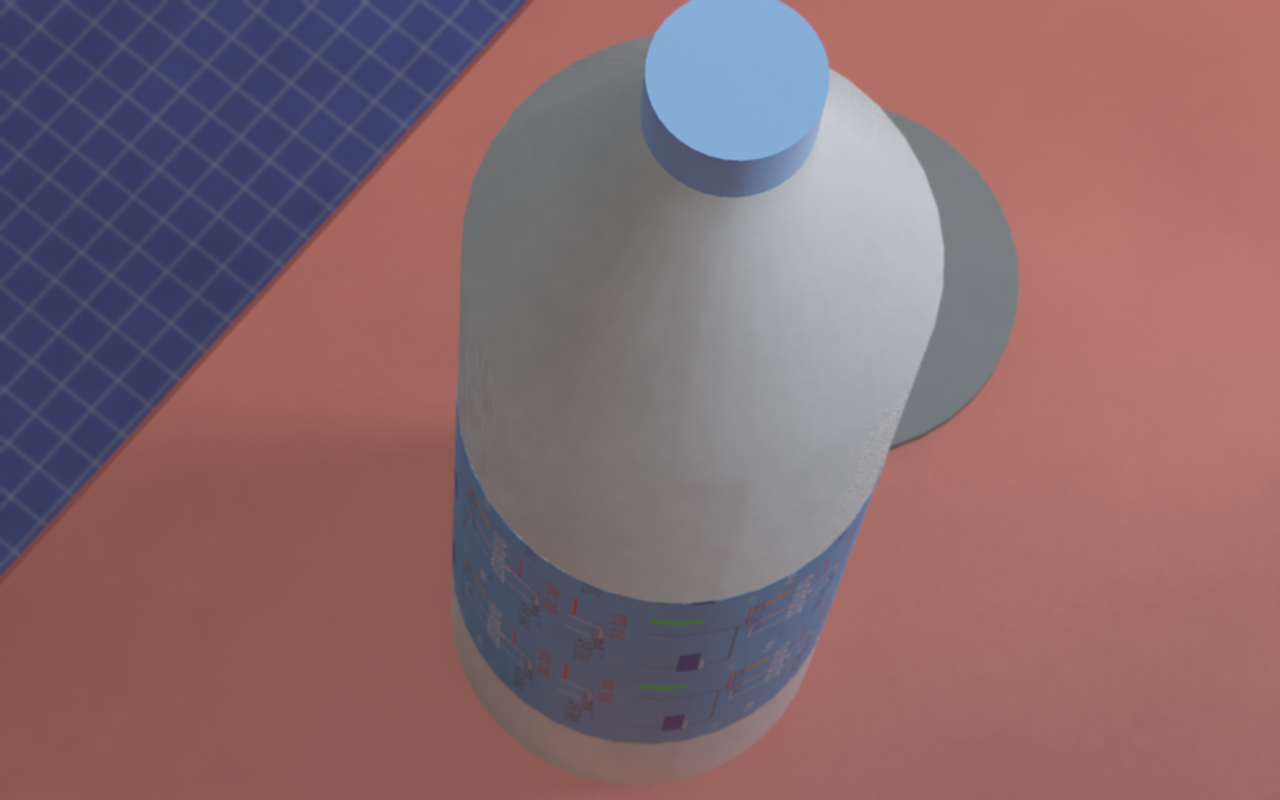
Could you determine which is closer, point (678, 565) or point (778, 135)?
point (778, 135)

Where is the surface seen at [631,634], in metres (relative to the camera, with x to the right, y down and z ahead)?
(-0.002, 0.048, 0.771)

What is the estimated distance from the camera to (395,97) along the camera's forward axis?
1943 millimetres

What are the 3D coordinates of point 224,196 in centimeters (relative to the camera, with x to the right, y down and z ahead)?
(-21.1, -10.3, 192.0)

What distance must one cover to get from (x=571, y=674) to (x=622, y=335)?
0.570 feet

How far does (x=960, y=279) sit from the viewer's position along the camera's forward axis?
935mm

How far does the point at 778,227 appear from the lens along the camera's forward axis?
2.088ft

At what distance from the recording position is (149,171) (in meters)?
1.922

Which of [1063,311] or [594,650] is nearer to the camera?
[594,650]

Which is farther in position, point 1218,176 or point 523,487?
point 1218,176

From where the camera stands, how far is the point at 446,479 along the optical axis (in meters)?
0.915

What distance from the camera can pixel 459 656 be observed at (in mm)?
900

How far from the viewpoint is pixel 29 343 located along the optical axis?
6.197 feet

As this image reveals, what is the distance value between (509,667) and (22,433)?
1069 millimetres

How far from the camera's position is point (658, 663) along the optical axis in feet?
2.590

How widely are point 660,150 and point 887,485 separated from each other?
0.312 meters

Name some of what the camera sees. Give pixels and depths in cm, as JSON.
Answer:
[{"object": "bottle", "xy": [677, 385], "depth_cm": 65.8}]

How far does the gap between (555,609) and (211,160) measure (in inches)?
46.49
